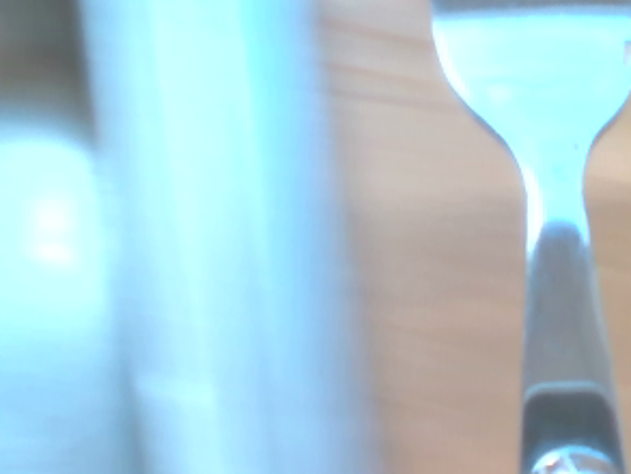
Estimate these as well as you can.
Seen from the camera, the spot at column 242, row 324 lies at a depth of 284 mm.
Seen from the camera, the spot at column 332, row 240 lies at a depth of 287 mm.
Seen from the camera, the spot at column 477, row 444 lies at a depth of 277 mm.
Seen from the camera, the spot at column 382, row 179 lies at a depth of 290 mm.
